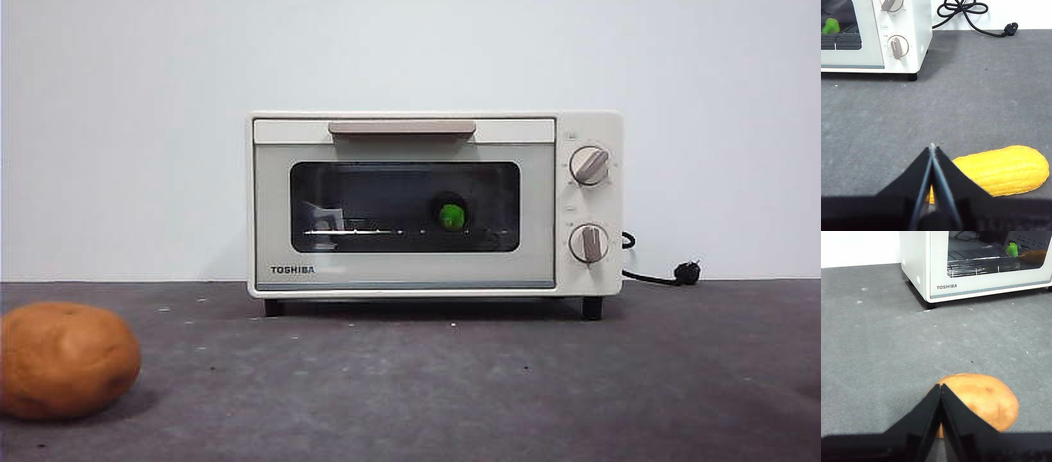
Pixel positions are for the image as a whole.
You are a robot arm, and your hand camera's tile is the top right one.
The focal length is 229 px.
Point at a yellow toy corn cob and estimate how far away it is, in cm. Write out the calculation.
Position in the image: (1003, 171)
Endpoints: (998, 149), (1007, 195)
Size in pixels = sqrt((1007 - 998)**2 + (195 - 149)**2) = 47 px
Physical size ~ 4.4 cm
Depth = focal length * physical size / size in pixels = 229 * 4.4 / 47 = 21.4 cm
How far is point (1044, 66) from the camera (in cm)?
48.6
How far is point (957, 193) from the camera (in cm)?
8.1
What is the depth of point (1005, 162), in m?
0.221
